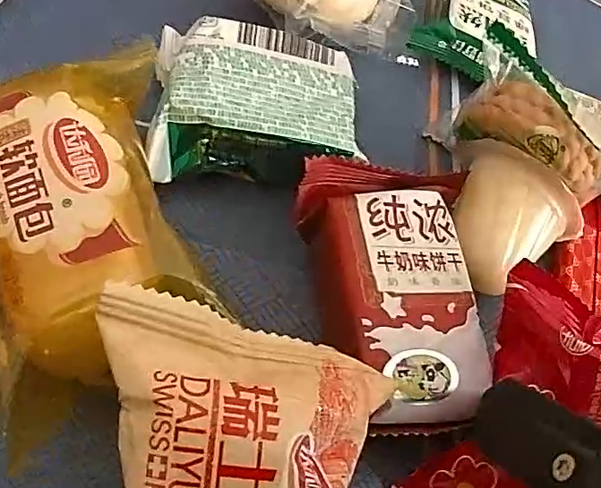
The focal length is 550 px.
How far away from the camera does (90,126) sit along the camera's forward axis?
0.375 ft

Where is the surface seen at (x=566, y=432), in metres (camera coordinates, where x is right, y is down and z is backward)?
(0.052, 0.032, -0.091)

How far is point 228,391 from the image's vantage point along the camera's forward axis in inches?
3.47

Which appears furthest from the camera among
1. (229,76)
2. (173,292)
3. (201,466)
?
(229,76)

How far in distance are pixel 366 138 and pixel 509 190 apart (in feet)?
0.18

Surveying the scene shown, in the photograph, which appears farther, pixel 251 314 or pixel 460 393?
pixel 251 314

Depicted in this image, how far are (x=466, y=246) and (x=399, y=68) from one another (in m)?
0.09

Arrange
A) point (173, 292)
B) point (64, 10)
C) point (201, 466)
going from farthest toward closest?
1. point (64, 10)
2. point (173, 292)
3. point (201, 466)

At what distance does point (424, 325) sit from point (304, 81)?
8.3cm

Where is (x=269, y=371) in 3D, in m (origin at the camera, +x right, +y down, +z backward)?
(-0.005, 0.022, -0.093)

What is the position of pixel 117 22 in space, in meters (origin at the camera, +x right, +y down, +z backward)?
(-0.068, -0.092, -0.200)

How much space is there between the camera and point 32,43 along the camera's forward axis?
18.7cm

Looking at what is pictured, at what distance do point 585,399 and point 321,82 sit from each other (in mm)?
117

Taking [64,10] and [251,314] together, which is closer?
[251,314]

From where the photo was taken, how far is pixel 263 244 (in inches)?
6.35

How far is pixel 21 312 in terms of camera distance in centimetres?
9.9

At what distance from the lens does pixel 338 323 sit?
139 millimetres

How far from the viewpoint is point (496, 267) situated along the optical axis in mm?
157

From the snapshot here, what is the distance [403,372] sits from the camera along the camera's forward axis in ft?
0.41

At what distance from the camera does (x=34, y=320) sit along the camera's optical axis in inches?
3.89

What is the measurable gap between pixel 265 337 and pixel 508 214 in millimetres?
96

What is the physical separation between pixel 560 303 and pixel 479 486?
0.170 ft

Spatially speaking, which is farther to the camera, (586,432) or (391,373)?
(391,373)
